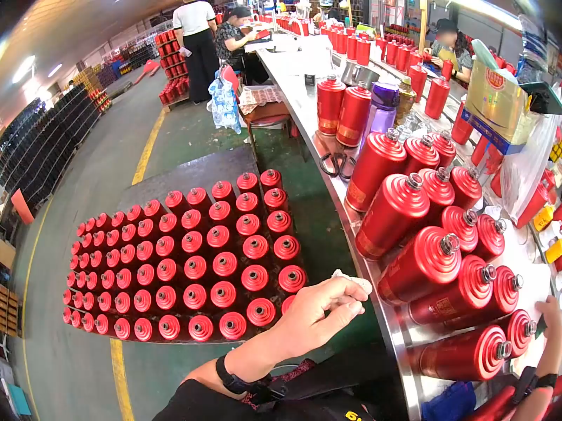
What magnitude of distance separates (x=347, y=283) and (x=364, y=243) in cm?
17.3

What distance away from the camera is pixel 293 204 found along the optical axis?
4.314 feet

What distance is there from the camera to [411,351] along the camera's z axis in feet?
0.94

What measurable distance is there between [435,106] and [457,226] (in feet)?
2.29

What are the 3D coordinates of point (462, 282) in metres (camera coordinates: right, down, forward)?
(0.245, 0.093, 0.202)

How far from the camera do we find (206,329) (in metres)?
0.52

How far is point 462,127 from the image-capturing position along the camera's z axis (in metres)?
0.57

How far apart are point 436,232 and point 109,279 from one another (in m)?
0.94

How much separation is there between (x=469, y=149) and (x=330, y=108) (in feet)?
1.97

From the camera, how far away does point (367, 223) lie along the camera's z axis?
34.5 centimetres

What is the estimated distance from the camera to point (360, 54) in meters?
1.03

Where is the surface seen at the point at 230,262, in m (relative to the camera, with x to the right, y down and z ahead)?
(-0.152, 0.157, 0.630)

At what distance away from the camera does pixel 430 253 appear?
0.22 meters

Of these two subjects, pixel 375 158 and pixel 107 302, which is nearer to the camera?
pixel 375 158

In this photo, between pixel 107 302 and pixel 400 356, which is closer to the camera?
pixel 400 356

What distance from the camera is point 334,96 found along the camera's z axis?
53.9cm

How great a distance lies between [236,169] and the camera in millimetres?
1389

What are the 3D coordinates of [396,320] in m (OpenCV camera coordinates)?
(0.219, 0.204, 0.327)

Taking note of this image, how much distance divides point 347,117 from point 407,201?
1.170 feet

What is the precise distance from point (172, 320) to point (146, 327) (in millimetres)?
107
